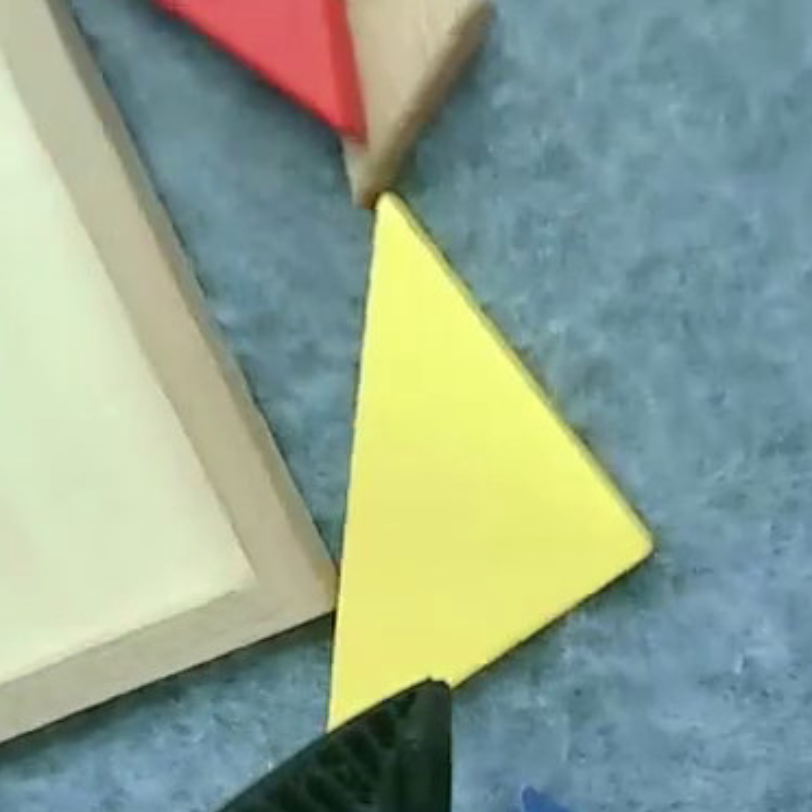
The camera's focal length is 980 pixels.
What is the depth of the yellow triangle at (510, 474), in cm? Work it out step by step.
Physical size ~ 4.1 cm
Edges: (351, 459), (612, 485)
Size in the image = sqrt((612 - 351)**2 + (485 - 459)**2) = 262 px
Distance from the camera = focal length * physical size / size in the image = 980 * 4.1 / 262 = 15.3 cm
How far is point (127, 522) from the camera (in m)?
0.17
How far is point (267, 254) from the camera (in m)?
0.16
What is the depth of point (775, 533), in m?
0.16
